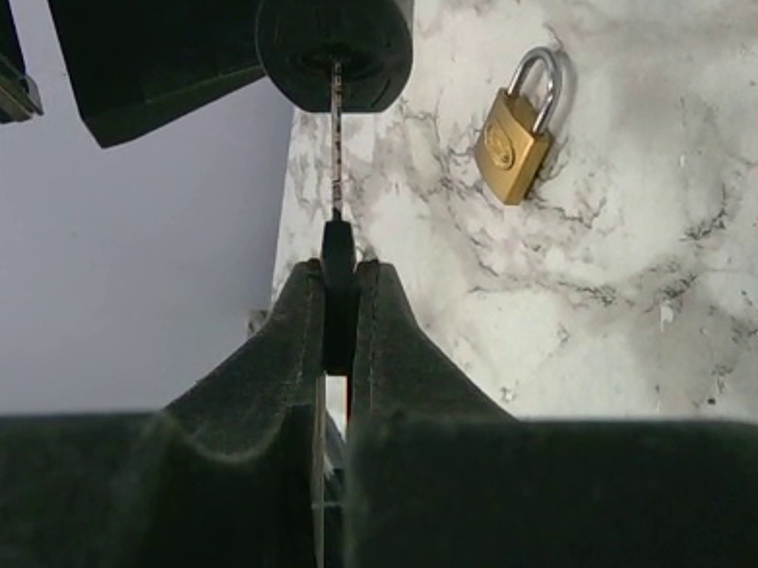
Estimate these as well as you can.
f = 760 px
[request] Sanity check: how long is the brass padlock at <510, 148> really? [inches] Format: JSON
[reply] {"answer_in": 2.3}
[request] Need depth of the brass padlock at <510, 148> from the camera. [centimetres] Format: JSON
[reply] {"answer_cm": 28.8}
